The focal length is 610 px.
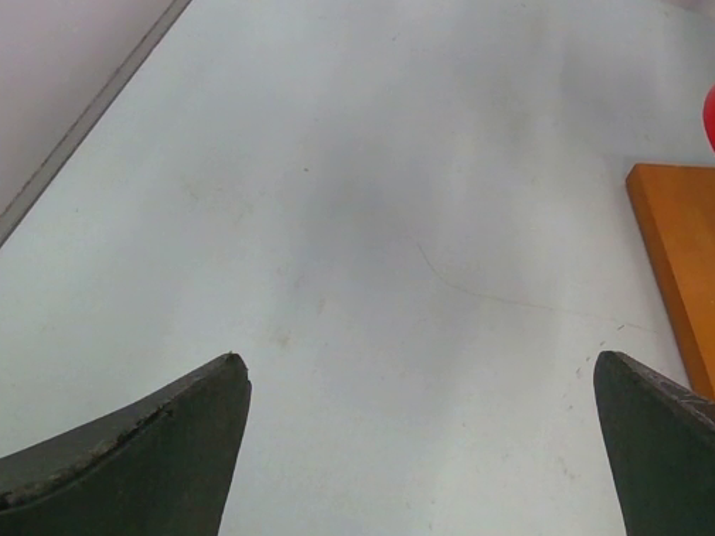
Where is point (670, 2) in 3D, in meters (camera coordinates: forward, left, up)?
(0.588, -0.315, 0.268)

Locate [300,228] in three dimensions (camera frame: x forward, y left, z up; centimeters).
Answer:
(39.1, 3.4, 2.5)

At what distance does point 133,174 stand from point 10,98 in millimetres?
86

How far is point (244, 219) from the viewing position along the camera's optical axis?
1.285 feet

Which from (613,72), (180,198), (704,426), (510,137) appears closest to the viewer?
(704,426)

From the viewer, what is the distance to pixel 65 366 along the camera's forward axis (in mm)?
331

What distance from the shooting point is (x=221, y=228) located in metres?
0.387

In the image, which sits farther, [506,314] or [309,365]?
[506,314]

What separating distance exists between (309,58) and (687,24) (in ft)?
1.214

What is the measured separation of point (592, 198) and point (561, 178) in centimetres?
2.7

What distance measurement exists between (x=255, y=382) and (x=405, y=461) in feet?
0.297

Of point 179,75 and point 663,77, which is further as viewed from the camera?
point 663,77

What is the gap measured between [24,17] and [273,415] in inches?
11.38

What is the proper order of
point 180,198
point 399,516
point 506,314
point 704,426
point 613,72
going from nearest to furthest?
point 704,426 < point 399,516 < point 506,314 < point 180,198 < point 613,72

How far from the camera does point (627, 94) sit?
19.43 inches

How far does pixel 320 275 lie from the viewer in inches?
14.69

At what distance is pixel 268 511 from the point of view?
0.970 ft

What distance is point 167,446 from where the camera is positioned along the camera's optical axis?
0.352 ft

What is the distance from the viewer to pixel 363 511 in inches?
11.70

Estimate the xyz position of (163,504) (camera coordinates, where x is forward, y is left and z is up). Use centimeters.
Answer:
(10.5, 3.3, -4.0)

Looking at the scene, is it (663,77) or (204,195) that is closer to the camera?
(204,195)

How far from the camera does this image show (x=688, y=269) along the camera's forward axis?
1.212 feet
